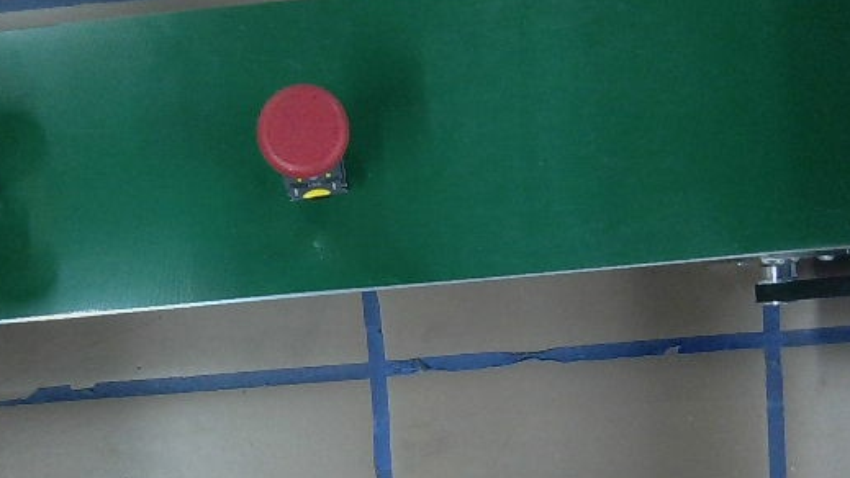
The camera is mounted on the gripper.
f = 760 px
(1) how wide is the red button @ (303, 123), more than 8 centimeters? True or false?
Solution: False.
